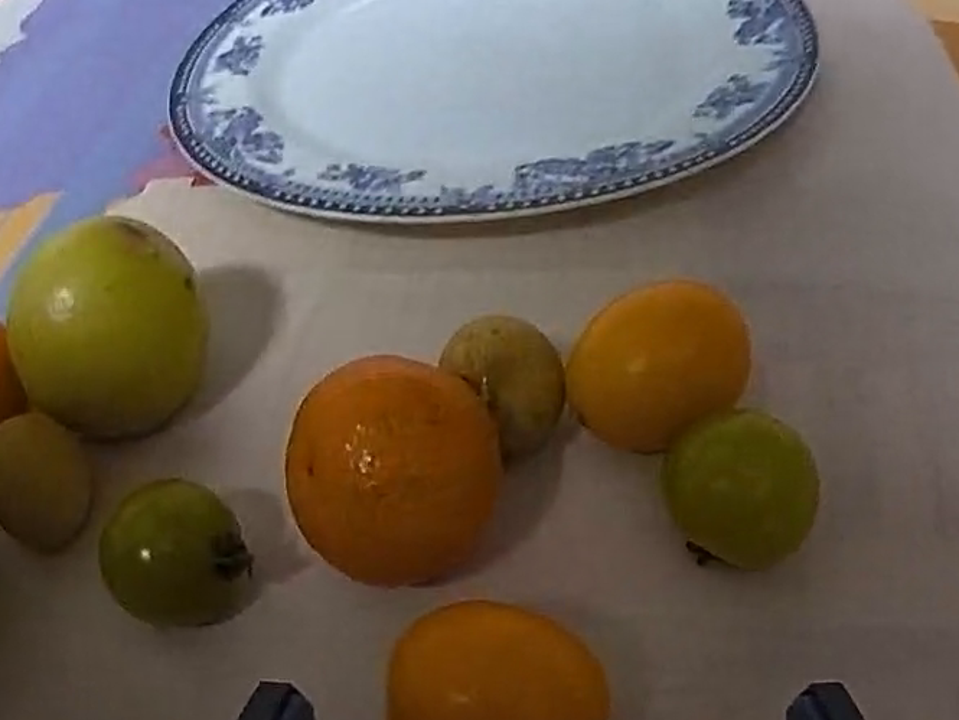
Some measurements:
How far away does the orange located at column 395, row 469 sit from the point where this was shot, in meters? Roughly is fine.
0.15m.
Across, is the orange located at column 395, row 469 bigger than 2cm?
Yes.
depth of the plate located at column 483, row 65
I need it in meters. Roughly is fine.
0.28m.
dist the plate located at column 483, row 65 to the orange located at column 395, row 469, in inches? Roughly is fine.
7in.
